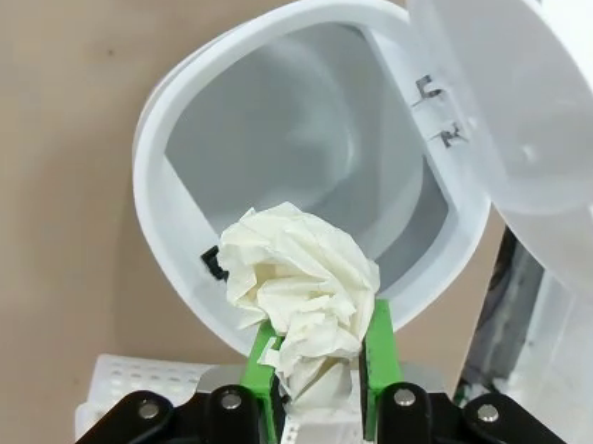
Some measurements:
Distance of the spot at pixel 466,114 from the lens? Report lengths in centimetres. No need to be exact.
17 cm
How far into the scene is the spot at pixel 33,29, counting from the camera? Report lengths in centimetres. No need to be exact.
25 cm
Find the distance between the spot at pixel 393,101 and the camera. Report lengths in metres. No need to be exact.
0.25 m
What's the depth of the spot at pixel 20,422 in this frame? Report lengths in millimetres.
308 mm
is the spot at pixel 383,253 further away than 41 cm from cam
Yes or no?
no
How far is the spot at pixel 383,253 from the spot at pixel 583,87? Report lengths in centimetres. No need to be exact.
17 cm
